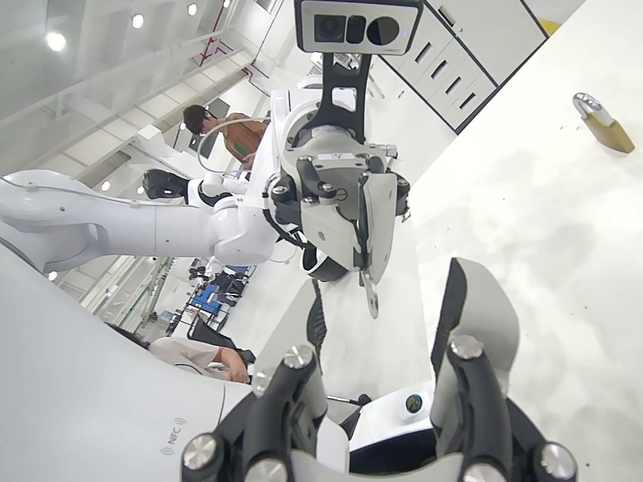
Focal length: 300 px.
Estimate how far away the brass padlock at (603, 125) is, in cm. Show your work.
True size ≈ 6.8 cm
Opposite edges: (577, 92), (625, 153)
Apparent size = √((625 - 577)² + (153 - 92)²) = 78 px
Depth = focal length · true size / apparent size = 300 · 6.8 / 78 = 26.2 cm
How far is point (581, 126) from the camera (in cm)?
30.5
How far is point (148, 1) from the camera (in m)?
3.669
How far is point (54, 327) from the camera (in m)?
0.278
